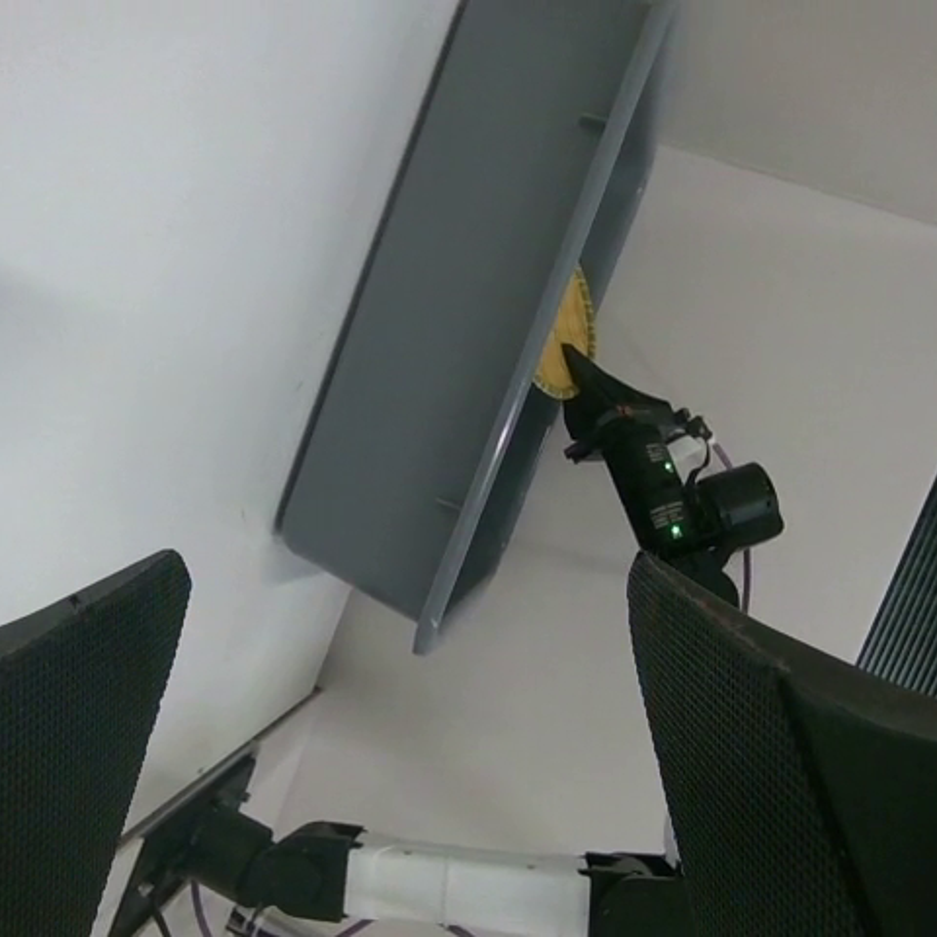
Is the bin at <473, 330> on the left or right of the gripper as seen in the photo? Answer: Pretty sure it's right.
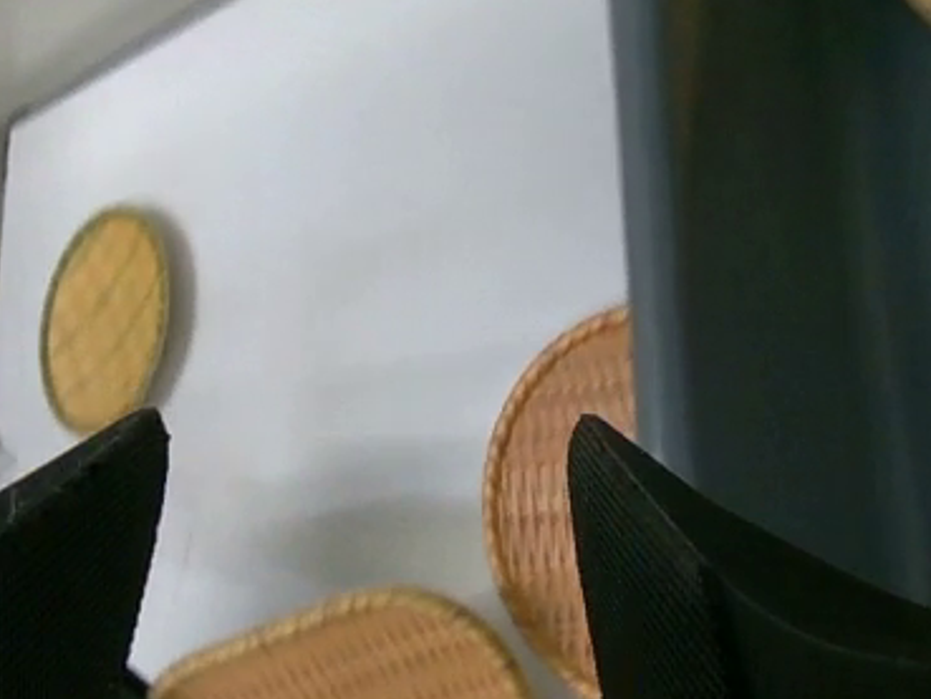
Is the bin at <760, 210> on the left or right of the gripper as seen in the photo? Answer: Pretty sure it's right.
